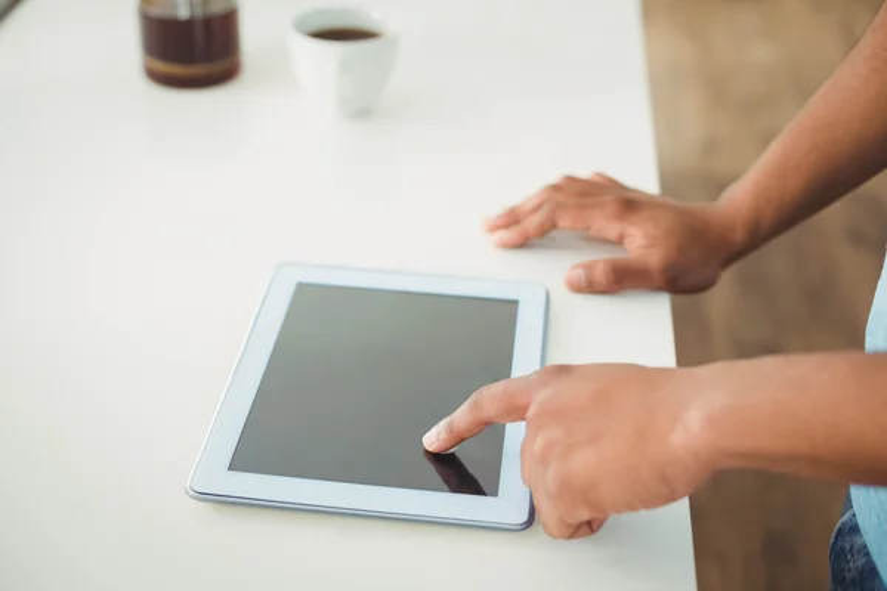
Depth to the tablet, please. I need it in cm. -> 98.1
how about pixel (257,376), is it farther than 50 cm from the camera
(Y/N) -> Y.
closest to cam between pixel (493,342) and the white coffee cup? -> pixel (493,342)
need distance the tablet at (374,398) to the white coffee cup at (342,59)
I need it in cm. -> 33.5
How much distance lies between pixel (257,376) and pixel (561,315), point to point (cm)? -> 20.1
Work out how far pixel (561,315) is from the camera's viewpoint. I need it in cm. -> 106.0
Checking: how far is pixel (62,464) from pixel (493,342) (cm)? -> 27.2
Please report the distance between the lens and pixel (62,464). I need it in cm. -> 92.3
